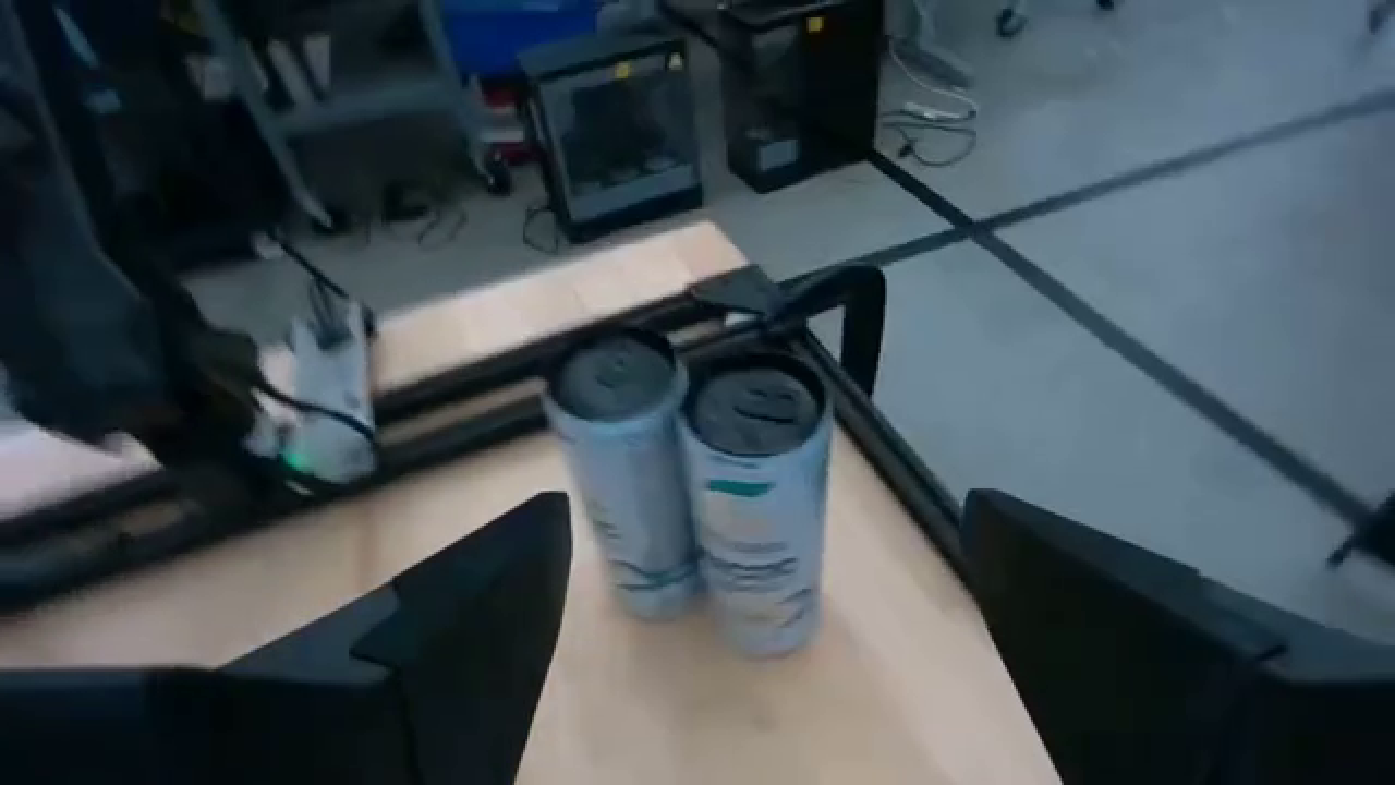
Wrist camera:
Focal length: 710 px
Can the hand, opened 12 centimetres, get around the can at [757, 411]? yes
